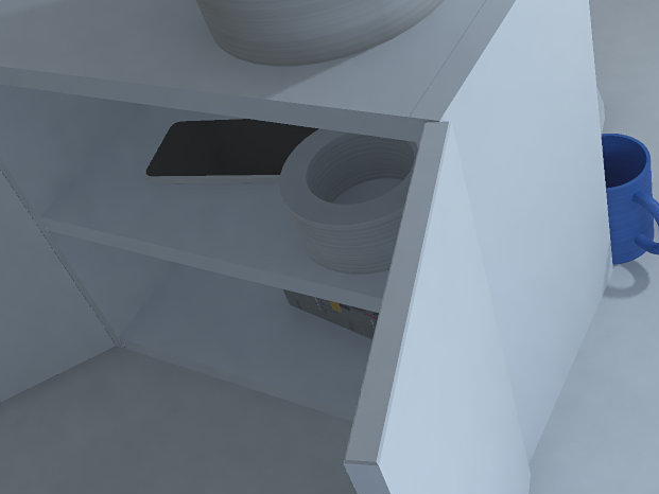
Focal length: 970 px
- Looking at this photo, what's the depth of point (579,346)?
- Point (579,346) sits about 0.793 m away.
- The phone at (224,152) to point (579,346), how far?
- ~0.327 m
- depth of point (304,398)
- Roughly 0.812 m from the viewpoint.
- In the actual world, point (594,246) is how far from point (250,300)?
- Best guess: 0.313 m.
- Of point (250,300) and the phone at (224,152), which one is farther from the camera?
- Point (250,300) is the farther one.
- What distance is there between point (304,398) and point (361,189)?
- Somewhere around 0.197 m.
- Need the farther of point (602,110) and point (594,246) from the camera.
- Point (602,110), it's more distant.
